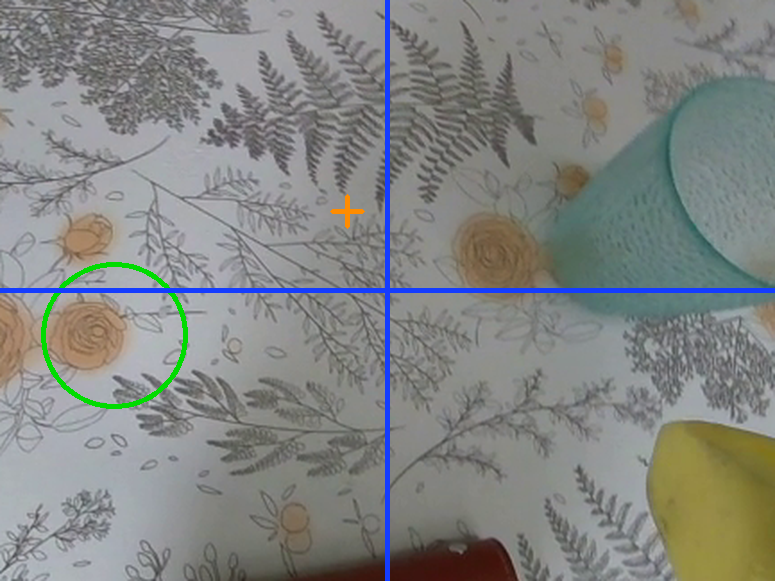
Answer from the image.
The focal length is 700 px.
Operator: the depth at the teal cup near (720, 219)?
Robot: 26.9 cm.
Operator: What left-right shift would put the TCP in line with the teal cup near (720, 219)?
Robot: Right: 16.6 cm.
